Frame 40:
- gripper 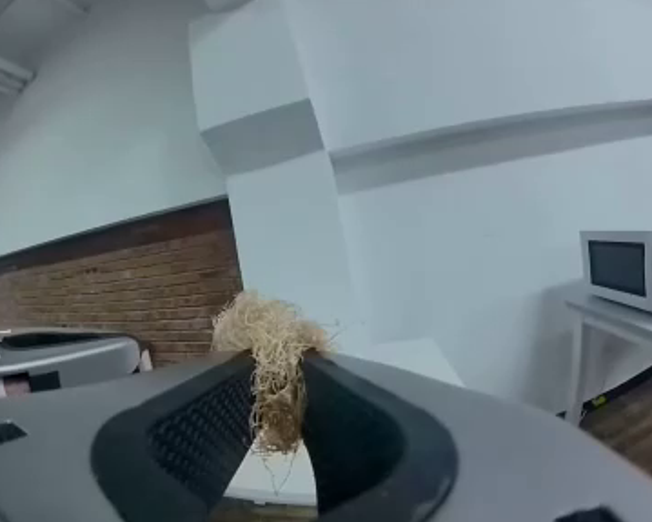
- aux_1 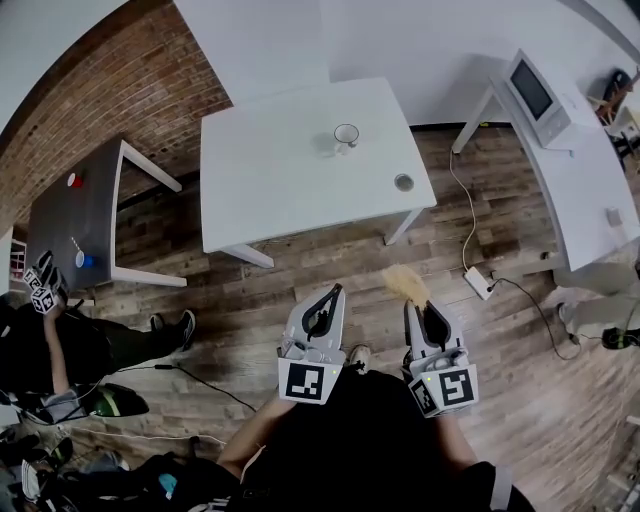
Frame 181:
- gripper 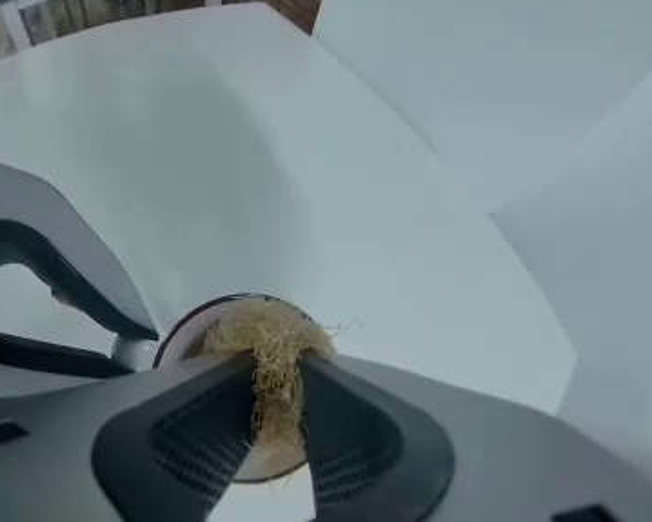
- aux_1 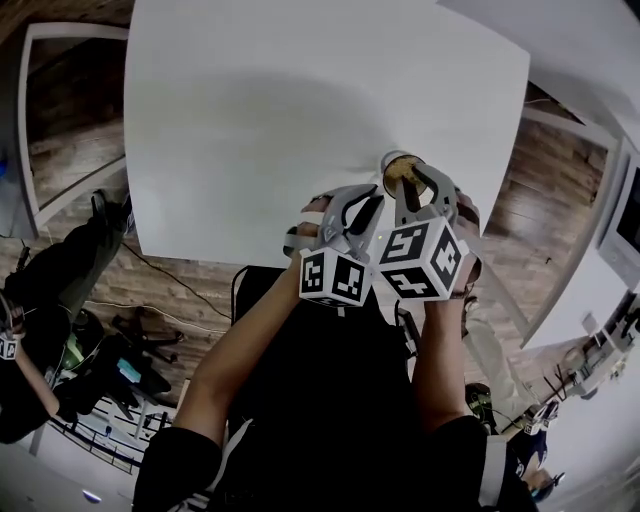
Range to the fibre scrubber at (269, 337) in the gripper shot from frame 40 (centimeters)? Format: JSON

{"value_cm": 10.6}

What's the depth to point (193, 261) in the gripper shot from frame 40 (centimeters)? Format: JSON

{"value_cm": 122.2}

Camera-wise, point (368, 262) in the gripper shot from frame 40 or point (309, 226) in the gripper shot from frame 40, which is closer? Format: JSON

{"value": "point (309, 226) in the gripper shot from frame 40"}

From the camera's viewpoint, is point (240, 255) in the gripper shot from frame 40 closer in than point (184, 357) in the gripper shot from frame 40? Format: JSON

{"value": true}

